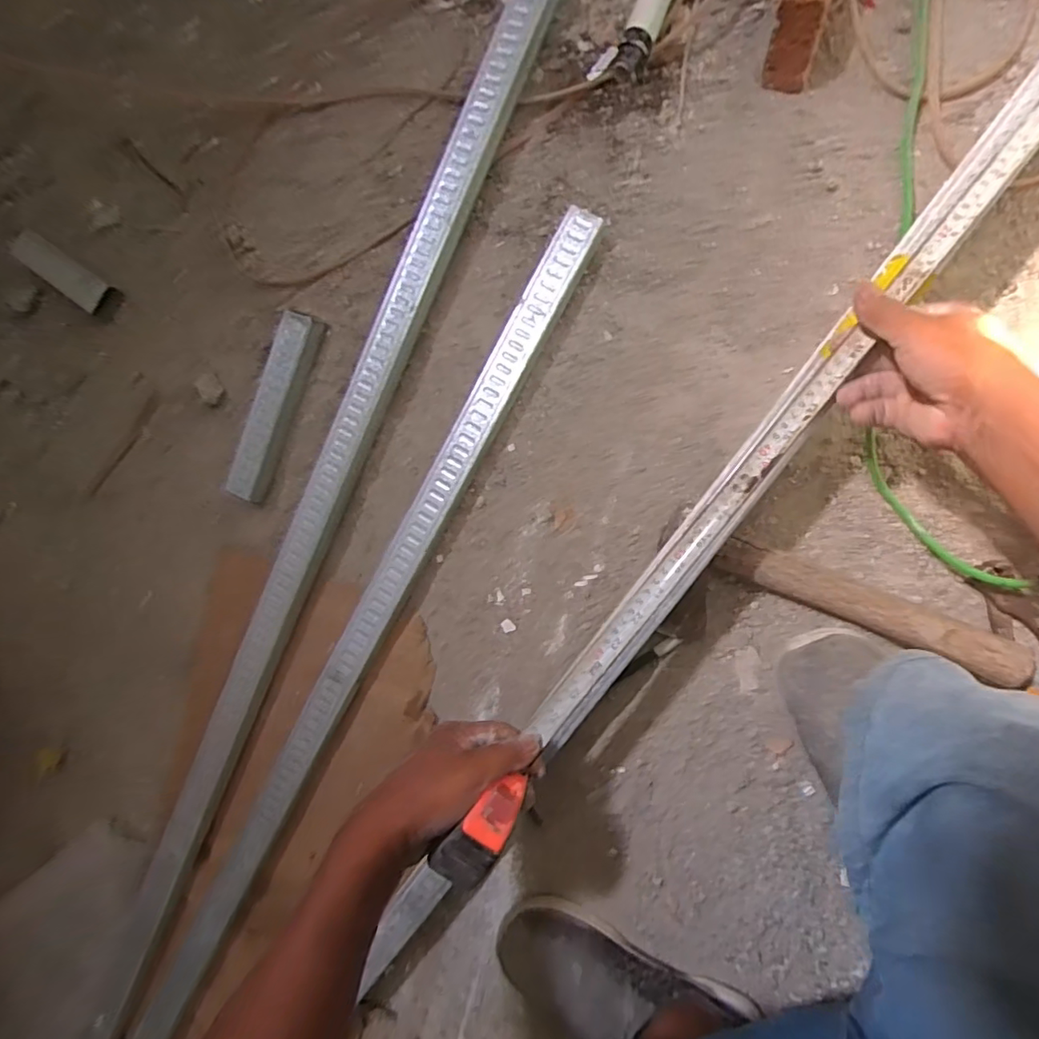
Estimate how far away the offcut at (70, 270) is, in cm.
55.2
